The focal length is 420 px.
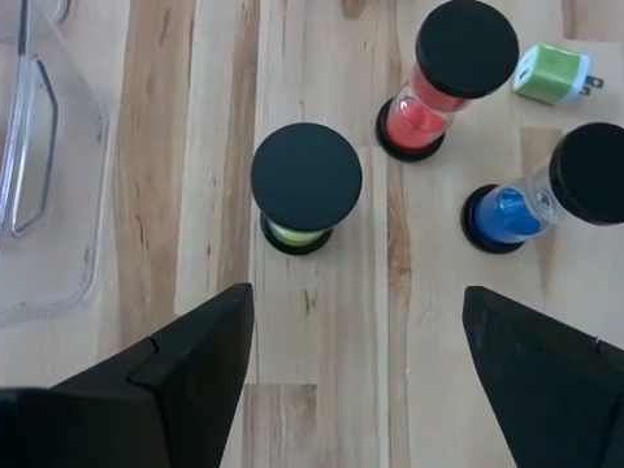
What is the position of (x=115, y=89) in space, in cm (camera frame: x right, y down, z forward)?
(-12.9, -9.5, 27.8)

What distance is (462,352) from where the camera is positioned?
0.264 metres

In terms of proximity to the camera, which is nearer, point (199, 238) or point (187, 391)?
point (187, 391)

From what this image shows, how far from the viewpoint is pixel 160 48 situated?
0.284 m

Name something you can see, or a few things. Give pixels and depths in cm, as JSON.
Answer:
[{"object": "green-sand hourglass", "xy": [306, 186], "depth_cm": 17.3}]

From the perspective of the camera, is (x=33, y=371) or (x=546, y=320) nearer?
(x=546, y=320)

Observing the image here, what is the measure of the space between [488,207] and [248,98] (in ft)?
0.557

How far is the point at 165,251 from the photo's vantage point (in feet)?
0.865

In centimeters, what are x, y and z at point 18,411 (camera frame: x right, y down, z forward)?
(-2.5, 1.5, 3.6)

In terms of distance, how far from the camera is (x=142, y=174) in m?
0.270

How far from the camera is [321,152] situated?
17.6cm

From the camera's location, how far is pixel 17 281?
256 millimetres

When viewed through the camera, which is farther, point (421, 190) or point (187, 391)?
point (421, 190)

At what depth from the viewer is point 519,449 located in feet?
0.267

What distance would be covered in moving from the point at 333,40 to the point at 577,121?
0.182 metres

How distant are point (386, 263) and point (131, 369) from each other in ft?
0.718

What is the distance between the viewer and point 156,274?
0.261m

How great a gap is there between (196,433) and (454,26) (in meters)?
0.193
